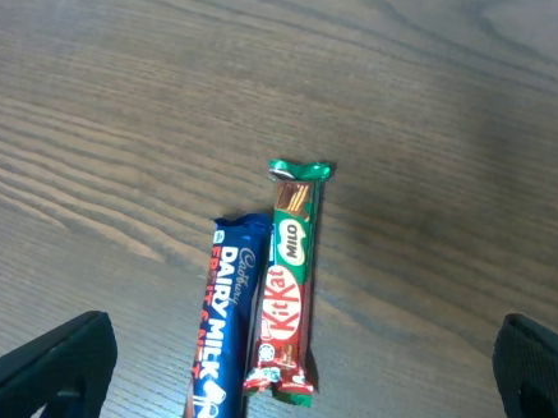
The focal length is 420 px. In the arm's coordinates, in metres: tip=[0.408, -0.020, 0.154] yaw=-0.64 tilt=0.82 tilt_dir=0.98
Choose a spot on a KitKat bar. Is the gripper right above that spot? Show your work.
KitKat bar: at (281, 345)
Where the gripper would land: (314, 340)
Gap right in the image ≈ -0.018 m
Gap up in the image ≈ -0.003 m
Image right, in the arm's axes = (cos(yaw), sin(yaw)) = (cos(-0.64), sin(-0.64)) = (0.802, -0.597)
Image up, in the arm's axes = (-sin(yaw), cos(yaw)) = (0.597, 0.802)
Move = gap right × image right + gap up × image up = -0.018 × (0.802, -0.597) + (-0.003) × (0.597, 0.802) = (-0.016, 0.008) m
Target = tip + move = (0.408, -0.020) + (-0.016, 0.008) = (0.392, -0.012) m
Distance to move = √((-0.016)² + 0.008²) = 0.018 m
Lined up (within 0.02 m)? 0.018 < 0.02, so yes
